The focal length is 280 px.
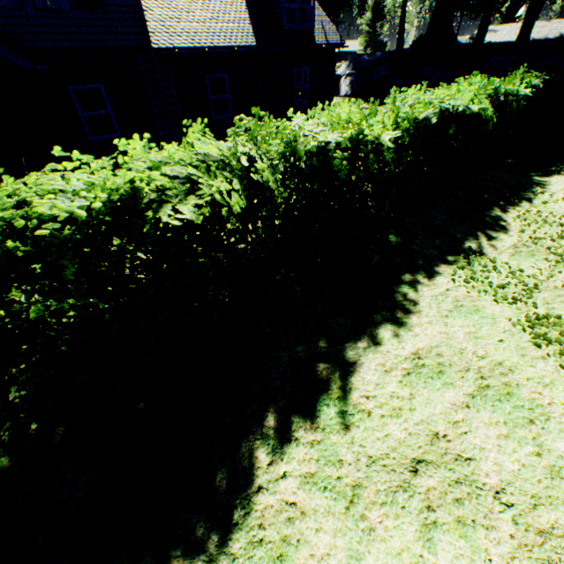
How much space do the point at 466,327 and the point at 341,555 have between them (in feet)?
10.4

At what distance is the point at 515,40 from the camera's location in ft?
130

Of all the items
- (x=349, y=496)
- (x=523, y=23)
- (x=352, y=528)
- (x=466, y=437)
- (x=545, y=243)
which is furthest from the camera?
(x=523, y=23)

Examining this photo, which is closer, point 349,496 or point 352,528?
point 352,528

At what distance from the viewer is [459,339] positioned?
12.7 ft

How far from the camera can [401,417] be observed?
319 cm

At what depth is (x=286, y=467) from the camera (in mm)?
2973

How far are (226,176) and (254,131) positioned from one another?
121 cm

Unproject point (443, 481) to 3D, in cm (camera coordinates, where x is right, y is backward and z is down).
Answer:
(158, -277, 195)

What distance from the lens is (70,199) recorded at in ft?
7.50

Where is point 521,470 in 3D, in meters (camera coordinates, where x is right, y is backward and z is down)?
(2.31, -2.73, 1.82)

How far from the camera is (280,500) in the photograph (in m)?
2.77

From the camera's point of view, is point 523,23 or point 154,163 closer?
point 154,163

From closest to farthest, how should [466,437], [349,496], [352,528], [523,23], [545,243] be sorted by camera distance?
[352,528] < [349,496] < [466,437] < [545,243] < [523,23]

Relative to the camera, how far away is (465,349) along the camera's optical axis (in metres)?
3.74

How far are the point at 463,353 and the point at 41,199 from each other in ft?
16.1

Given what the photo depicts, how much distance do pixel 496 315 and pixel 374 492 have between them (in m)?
3.13

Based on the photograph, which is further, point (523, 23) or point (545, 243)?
point (523, 23)

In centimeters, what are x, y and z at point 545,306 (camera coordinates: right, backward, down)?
(428, -459, 40)

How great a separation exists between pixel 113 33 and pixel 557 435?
14.3 metres

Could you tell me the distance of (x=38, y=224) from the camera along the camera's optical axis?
233cm

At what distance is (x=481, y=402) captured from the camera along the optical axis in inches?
127

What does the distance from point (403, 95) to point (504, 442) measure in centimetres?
647
